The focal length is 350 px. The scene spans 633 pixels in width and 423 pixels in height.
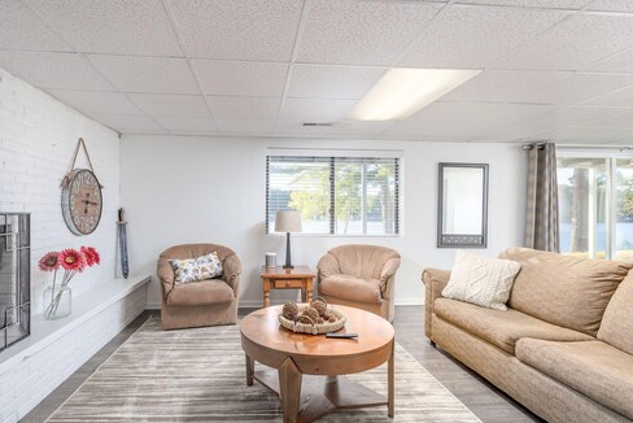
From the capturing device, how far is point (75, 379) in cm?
238

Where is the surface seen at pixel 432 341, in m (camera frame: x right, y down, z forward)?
(1.08, 1.25, 3.45)

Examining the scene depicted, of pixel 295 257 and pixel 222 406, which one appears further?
pixel 295 257

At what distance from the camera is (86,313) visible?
2633mm

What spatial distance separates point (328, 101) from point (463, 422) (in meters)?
2.52

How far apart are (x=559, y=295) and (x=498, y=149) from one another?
2893 mm

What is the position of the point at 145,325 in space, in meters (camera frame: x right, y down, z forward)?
(-1.89, 1.25, 3.61)

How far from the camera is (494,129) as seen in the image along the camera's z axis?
4.27 meters

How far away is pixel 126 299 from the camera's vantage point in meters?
3.57

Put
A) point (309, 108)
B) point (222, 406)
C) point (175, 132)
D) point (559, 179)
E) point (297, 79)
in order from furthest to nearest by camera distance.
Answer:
point (559, 179), point (175, 132), point (309, 108), point (297, 79), point (222, 406)

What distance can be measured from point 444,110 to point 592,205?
348 centimetres

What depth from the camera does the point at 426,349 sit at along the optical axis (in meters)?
3.33

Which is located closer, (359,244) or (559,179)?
(359,244)

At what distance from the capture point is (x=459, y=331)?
3.01m

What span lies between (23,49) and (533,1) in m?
2.76

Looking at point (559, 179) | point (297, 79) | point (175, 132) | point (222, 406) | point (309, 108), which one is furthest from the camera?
point (559, 179)

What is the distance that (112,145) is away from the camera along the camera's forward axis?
13.0ft

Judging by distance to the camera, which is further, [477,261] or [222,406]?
[477,261]

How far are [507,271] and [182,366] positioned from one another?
2.86 m

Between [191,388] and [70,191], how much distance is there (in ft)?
6.84

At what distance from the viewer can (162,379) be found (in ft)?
8.03

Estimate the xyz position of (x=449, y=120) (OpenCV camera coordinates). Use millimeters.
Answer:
(1358, -955, 3818)

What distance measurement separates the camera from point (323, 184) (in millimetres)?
4797
